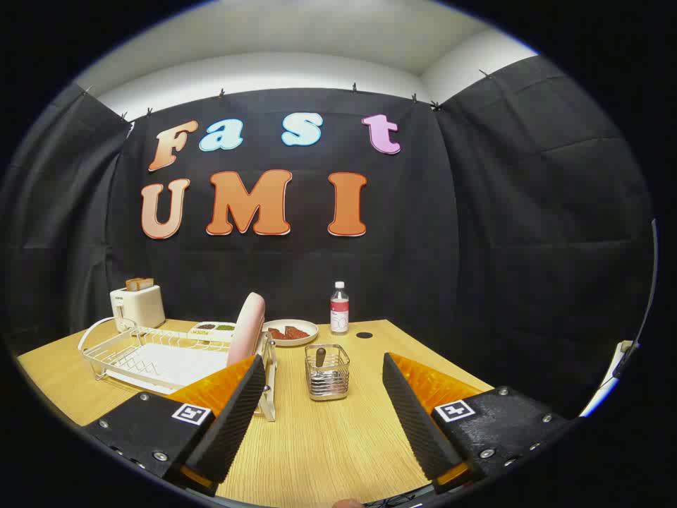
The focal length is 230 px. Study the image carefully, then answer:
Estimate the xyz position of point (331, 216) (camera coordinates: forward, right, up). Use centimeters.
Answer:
(90.0, -2.8, 17.1)

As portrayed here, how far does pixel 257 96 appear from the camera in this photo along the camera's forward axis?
870 millimetres

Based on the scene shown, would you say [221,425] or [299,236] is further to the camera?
[299,236]

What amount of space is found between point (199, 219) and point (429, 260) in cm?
98.0

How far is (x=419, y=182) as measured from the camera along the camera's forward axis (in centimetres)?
94.2

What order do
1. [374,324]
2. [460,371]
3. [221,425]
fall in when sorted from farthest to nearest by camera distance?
[374,324], [460,371], [221,425]

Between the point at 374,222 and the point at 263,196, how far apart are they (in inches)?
18.27

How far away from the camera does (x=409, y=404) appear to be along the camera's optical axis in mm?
81

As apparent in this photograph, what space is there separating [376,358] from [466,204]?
818 millimetres

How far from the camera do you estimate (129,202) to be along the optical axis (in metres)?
0.76

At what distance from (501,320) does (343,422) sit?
781mm

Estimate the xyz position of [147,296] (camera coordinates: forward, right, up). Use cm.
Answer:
(55.0, -62.2, -15.4)

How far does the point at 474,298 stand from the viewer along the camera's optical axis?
840mm

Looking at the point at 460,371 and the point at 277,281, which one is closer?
the point at 460,371

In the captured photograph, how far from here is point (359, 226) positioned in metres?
0.92

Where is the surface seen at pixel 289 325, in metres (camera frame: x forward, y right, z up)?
(0.759, -0.169, -0.287)

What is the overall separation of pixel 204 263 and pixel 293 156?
628mm

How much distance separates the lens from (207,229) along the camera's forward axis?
32.49 inches

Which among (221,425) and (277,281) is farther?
(277,281)

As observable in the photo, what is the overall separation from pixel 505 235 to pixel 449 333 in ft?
1.76

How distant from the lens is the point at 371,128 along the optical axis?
0.94 meters

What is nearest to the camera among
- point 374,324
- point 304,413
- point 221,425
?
point 221,425

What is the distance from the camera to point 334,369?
12.60 inches
